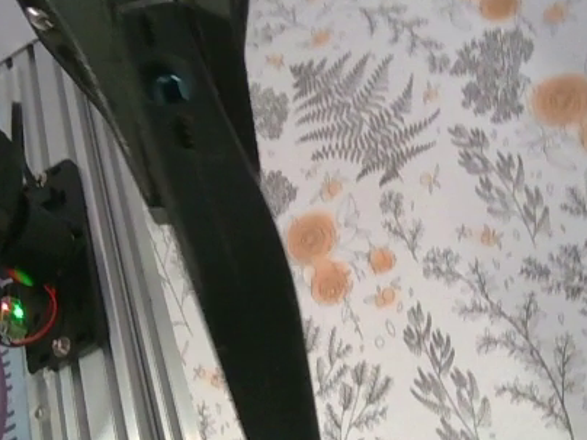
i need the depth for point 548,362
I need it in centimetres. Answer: Roughly 34.5 centimetres
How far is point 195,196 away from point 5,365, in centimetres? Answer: Roughly 49.5 centimetres
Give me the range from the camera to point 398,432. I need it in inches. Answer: Roughly 14.1 inches
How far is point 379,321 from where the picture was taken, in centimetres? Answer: Roughly 39.6 centimetres
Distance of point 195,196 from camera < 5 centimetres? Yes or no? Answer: No
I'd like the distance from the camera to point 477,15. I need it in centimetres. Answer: Roughly 48.6 centimetres
